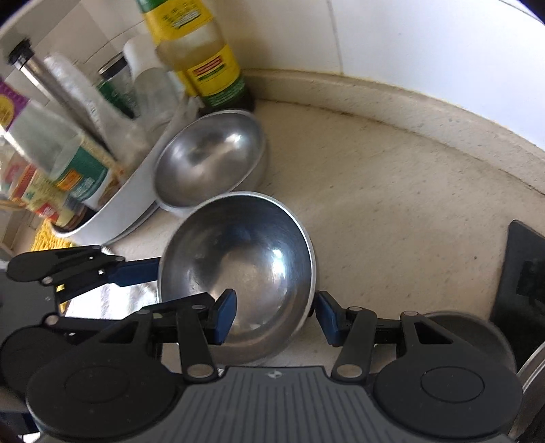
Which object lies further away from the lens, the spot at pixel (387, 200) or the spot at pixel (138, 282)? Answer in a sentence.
The spot at pixel (387, 200) is further.
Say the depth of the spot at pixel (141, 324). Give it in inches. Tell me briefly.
2.9 inches.
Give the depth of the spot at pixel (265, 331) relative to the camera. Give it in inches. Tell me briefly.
Approximately 5.4 inches.
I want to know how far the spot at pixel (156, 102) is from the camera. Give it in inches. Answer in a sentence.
Its depth is about 9.9 inches.
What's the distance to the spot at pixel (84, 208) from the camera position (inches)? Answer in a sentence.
I'd estimate 9.4 inches.
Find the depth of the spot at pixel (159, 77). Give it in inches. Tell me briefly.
10.0 inches or so.
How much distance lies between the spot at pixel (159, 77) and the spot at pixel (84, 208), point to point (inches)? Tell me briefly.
Looks like 7.5 inches.
